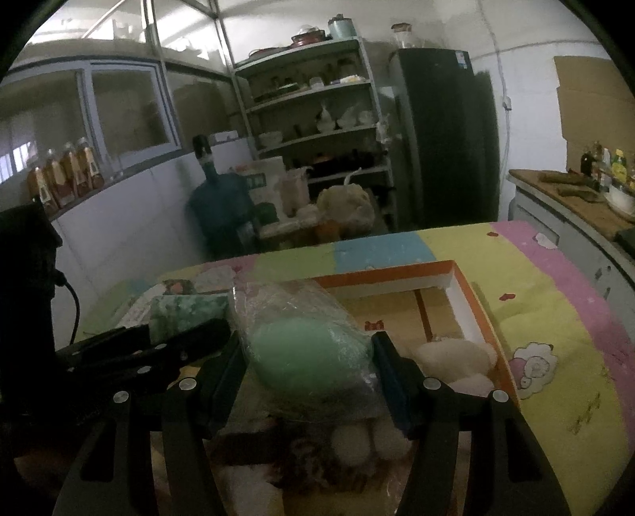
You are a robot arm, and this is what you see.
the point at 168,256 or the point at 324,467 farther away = the point at 168,256
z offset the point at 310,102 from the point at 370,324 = 142.5 centimetres
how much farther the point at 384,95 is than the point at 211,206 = 63.2 centimetres
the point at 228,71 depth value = 146.7 centimetres
